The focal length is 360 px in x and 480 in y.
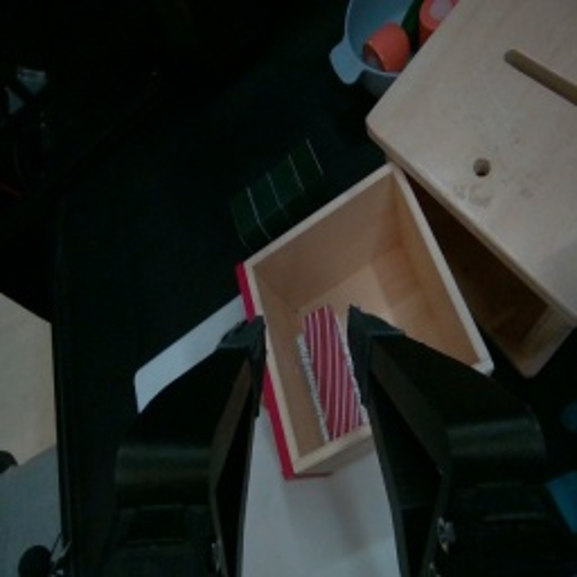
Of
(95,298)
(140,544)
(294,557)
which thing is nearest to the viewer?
(140,544)

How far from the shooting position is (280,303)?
0.294 m

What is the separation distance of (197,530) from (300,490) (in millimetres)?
233

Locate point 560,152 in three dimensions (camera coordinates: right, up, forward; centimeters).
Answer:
(14.7, 5.5, 18.9)

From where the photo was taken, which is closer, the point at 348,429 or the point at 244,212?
the point at 348,429

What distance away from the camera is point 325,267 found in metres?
0.294

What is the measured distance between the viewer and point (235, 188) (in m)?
0.410

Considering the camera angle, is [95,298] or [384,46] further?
[95,298]

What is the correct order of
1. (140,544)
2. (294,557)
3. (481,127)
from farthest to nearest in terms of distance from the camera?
1. (294,557)
2. (481,127)
3. (140,544)

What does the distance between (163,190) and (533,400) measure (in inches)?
16.72

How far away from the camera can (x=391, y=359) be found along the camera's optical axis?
0.329 feet

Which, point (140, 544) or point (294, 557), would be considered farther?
point (294, 557)

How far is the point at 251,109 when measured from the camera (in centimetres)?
43.9

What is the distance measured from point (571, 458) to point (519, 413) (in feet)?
0.713

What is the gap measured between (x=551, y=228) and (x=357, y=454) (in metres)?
0.153

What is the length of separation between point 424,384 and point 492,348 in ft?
0.702

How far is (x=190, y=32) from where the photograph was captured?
0.404 m

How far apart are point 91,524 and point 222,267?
0.768 feet

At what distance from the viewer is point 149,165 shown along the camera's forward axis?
484mm

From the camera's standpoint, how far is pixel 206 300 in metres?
0.378

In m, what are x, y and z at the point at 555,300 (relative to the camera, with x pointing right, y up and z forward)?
(0.130, -0.004, 0.171)

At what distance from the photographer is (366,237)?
0.934 ft

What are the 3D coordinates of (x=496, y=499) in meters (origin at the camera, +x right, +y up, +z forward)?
(0.041, -0.031, 0.069)
